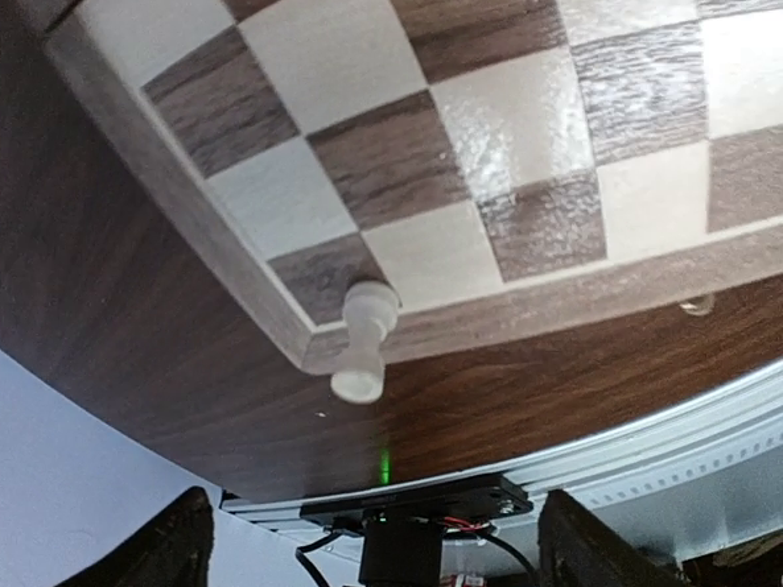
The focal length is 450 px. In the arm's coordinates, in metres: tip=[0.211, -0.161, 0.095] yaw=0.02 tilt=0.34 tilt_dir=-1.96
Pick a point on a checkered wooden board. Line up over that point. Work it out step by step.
Checkered wooden board: at (458, 129)
Going straight down, the gripper lands at: (405, 324)
Error right in the picture ≈ 0.009 m
Error up in the picture ≈ 0.066 m
Picture right, in the arm's axes = (cos(yaw), sin(yaw)) = (cos(0.02), sin(0.02)) = (1.000, 0.020)
Picture up, in the arm's axes = (-sin(yaw), cos(yaw)) = (-0.020, 1.000)
Move = error right · picture right + error up · picture up = 0.009 · (1.000, 0.020) + 0.066 · (-0.020, 1.000) = (0.008, 0.066) m
New position = tip + move = (0.211, -0.161) + (0.008, 0.066) = (0.219, -0.095) m
Distance to move = √(0.008² + 0.066²) = 0.066 m
Lined up before moving (within 0.02 m)? 0.066 ≥ 0.02, so no
